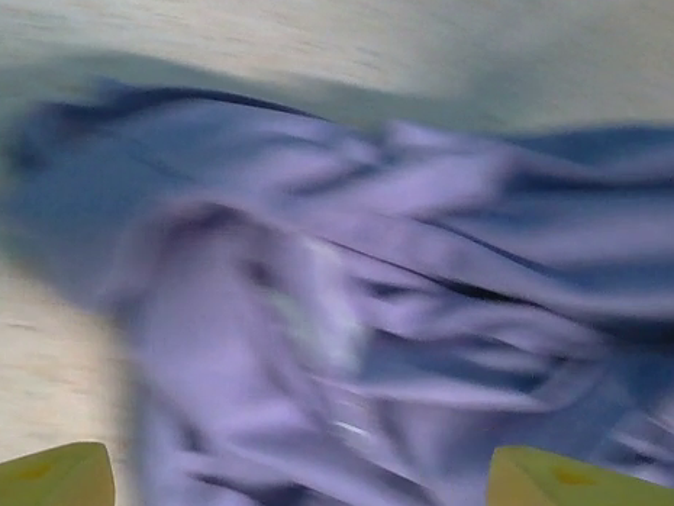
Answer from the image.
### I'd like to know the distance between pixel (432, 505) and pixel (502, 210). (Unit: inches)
approx 4.7 in

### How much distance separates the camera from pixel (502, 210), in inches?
It's 9.2 in away.

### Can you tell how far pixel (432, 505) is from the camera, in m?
Pixel (432, 505) sits about 0.216 m away.

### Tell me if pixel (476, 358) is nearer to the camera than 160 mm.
No.

